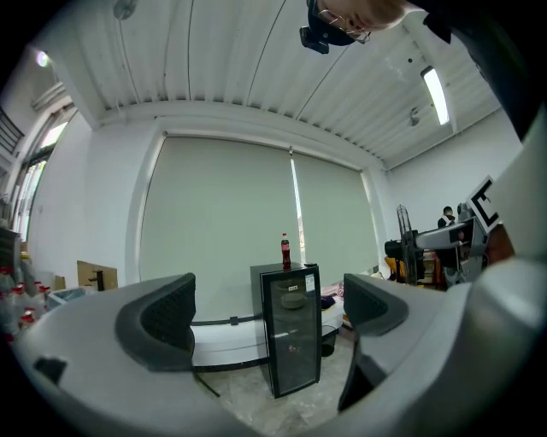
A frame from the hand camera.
**In this picture, how far from the camera is the fridge at column 292, row 329? Roughly is fine.**
That's 0.6 m.

**Work out how far the spot at column 195, row 321 is from the camera's viewpoint. Roughly is fine.**
Approximately 0.9 m.

**Looking at this photo, what's the depth of the spot at column 350, row 266? Roughly is fine.**
It's 1.7 m away.

**Where along the depth axis is the spot at column 379, row 148, counting from the camera? Roughly is fine.**
Estimated at 2.2 m.

**Between the spot at column 201, row 213 and the spot at column 385, row 172, how much farther out is the latter? Roughly is fine.**
About 1.4 m.

